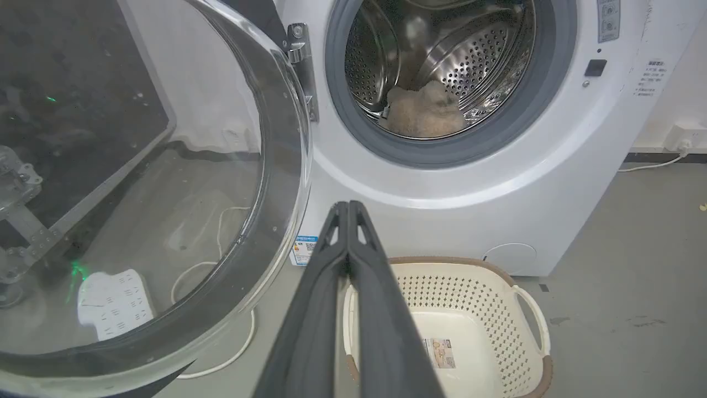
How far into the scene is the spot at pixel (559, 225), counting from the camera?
509 millimeters
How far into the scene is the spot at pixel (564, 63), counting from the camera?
355 millimeters
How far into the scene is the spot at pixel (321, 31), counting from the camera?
368 millimeters
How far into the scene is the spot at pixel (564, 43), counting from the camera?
339 millimeters
